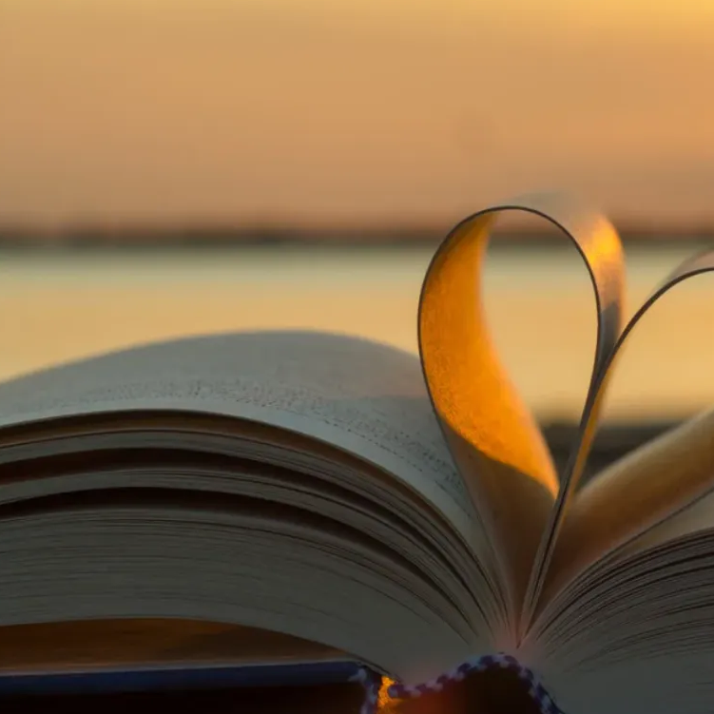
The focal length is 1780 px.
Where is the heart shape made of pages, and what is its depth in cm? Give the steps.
Position in the image: (513, 436)
Edges: (421, 303), (712, 488)
Apparent size = √((712 − 421)² + (488 − 303)²) = 345 px
Real size ≈ 5.3 cm
Distance from the camera = focal length × real size / apparent size = 1780 × 5.3 / 345 = 27.3 cm
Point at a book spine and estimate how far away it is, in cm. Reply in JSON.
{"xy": [538, 697], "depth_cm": 26.0}
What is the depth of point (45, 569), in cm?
26.6
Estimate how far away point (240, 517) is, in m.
0.267
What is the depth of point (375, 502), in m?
0.266
